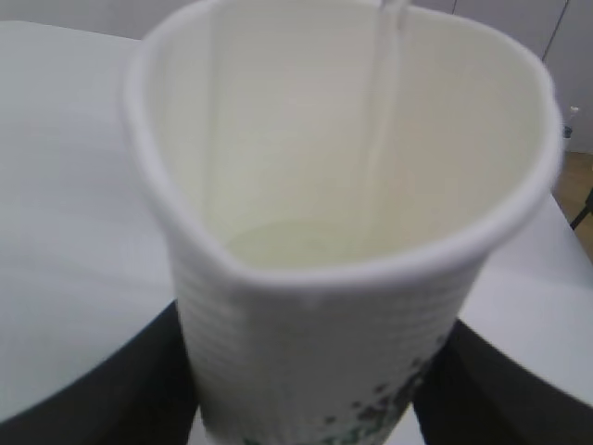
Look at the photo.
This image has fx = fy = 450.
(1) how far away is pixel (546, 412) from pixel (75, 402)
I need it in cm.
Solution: 7 centimeters
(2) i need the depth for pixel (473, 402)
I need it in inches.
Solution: 3 inches
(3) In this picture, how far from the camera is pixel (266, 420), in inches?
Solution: 3 inches
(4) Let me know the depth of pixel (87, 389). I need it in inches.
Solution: 3 inches
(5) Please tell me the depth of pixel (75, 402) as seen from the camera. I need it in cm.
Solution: 7 centimeters
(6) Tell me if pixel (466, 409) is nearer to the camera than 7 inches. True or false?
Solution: true
